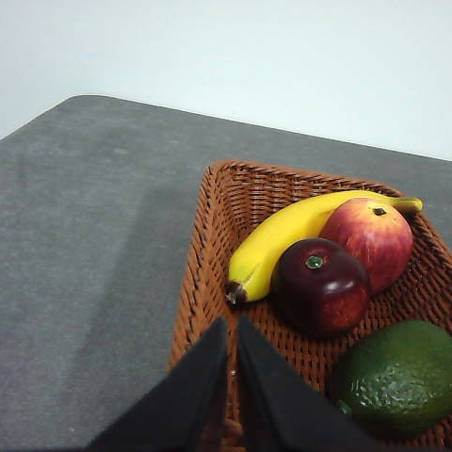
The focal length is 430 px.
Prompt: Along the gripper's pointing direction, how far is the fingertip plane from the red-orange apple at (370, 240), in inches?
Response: 7.3 in

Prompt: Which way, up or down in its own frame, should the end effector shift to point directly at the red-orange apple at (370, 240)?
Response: down

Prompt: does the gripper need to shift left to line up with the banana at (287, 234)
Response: no

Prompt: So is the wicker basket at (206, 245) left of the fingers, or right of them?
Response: left

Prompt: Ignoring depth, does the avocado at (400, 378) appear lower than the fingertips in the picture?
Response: yes

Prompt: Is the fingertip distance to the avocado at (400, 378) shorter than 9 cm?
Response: no

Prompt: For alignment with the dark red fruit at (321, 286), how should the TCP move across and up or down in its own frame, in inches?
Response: right: 2.1 in and down: 2.2 in

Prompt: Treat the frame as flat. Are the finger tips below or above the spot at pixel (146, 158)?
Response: below

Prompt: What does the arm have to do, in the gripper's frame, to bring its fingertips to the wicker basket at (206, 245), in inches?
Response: left: 0.7 in, down: 1.5 in and forward: 6.0 in

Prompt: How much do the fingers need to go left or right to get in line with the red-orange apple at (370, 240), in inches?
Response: right: 4.0 in

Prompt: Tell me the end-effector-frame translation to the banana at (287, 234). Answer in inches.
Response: right: 1.6 in, down: 2.0 in and forward: 7.9 in

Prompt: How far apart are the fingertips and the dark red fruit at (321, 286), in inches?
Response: 5.9 in

